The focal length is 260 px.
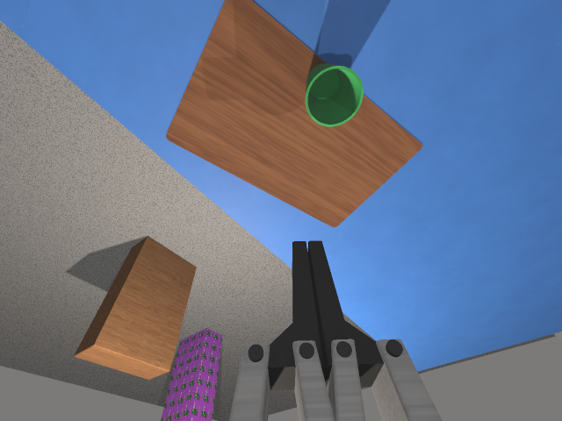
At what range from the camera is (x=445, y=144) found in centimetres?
46.0

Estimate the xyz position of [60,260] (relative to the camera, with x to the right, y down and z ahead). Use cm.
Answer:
(-164.9, 37.1, 195.6)

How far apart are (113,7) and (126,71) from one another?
7.2 centimetres

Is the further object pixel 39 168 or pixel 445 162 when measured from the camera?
pixel 39 168

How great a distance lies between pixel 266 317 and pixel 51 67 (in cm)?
239.4

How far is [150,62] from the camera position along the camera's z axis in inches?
14.20

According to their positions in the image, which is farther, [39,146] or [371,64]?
[39,146]

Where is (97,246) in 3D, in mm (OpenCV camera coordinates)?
(-1326, 263, 1888)

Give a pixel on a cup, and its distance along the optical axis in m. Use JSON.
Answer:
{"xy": [333, 94], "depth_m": 0.393}

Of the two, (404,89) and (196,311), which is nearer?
(404,89)

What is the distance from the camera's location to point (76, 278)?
2.098 m

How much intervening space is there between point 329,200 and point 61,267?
7.743 feet

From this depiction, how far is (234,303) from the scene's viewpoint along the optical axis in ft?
7.948

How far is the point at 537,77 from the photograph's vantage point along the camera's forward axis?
397 mm

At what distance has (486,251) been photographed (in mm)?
649

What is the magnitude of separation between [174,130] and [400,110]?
0.364 m

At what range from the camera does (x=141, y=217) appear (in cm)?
173.9

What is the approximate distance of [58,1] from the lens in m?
0.316
